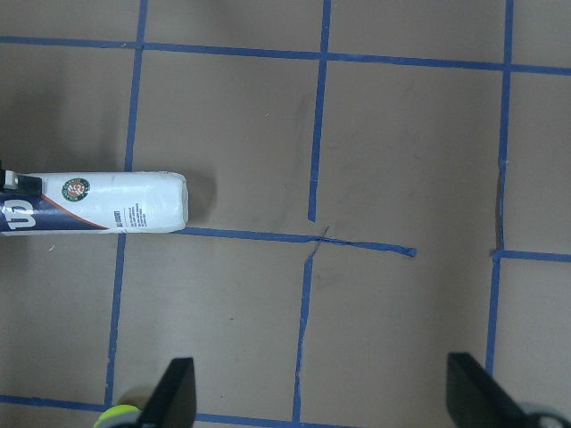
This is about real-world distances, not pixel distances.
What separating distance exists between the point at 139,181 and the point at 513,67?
0.49 m

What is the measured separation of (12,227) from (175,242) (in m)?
0.18

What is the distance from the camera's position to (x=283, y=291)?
534mm

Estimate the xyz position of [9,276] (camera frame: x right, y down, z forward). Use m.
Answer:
(-0.364, 0.081, 0.542)

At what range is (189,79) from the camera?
541 millimetres

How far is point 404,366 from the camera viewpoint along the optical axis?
52.9 centimetres

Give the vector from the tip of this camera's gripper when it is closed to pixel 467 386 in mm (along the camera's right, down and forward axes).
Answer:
(44, -5, -33)

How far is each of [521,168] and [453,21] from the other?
209 millimetres

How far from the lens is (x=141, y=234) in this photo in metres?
0.54

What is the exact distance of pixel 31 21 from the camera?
54.7 centimetres

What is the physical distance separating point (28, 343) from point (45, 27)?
1.374 feet

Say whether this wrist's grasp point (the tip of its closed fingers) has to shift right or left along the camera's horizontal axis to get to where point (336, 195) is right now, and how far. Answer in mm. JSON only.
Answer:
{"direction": "right", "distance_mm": 52}

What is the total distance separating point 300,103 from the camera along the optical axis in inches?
21.13

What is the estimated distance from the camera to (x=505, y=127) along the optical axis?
0.53 meters

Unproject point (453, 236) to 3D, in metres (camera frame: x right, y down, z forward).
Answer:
(0.214, 0.027, 0.530)

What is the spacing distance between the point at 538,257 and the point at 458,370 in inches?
18.61

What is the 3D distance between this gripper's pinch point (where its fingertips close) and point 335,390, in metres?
0.41

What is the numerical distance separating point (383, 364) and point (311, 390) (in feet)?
0.32

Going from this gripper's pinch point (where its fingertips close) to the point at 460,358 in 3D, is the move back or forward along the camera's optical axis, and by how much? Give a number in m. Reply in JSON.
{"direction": "back", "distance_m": 0.021}

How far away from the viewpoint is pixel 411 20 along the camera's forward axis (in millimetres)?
535

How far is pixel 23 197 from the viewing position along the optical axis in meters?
0.47

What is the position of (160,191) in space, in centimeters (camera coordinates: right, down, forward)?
(-14.5, -2.8, 47.6)
